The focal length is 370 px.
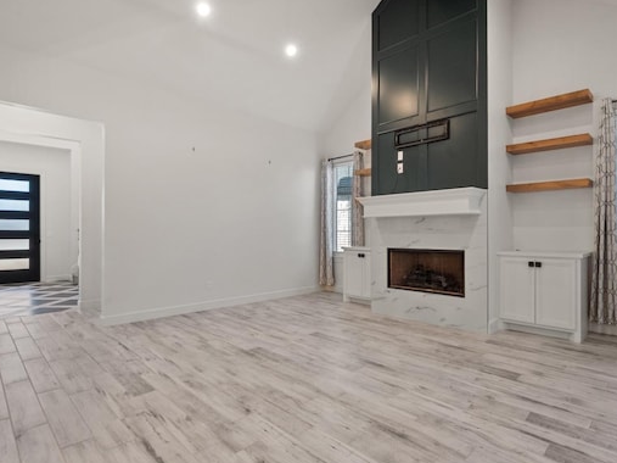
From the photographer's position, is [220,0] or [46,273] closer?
[220,0]

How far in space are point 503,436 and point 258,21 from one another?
4807 mm

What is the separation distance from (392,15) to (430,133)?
1803 millimetres

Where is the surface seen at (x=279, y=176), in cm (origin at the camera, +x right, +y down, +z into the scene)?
(-48, -94, 635)

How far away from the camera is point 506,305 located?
403cm

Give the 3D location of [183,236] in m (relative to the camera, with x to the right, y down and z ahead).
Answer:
(-1.72, 0.08, 5.25)

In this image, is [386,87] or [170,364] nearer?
[170,364]

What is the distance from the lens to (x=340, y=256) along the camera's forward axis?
672 centimetres

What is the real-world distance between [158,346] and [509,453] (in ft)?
10.4

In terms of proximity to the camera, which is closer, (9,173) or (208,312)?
(208,312)

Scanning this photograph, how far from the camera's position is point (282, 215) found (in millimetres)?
6404

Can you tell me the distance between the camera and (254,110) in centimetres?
592

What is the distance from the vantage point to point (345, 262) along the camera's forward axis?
588cm

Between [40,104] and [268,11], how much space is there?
8.99 ft

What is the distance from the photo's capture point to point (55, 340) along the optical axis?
4112mm

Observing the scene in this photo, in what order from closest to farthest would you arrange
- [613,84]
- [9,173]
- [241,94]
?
1. [613,84]
2. [241,94]
3. [9,173]

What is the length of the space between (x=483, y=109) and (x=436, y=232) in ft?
4.87

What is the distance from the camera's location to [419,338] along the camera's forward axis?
3849 mm

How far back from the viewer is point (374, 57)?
16.7 ft

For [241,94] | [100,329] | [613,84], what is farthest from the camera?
[241,94]

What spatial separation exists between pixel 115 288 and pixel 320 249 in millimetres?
3385

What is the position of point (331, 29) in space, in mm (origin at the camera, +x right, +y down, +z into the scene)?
(334, -2785, 5121)

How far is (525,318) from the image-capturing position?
3884 mm
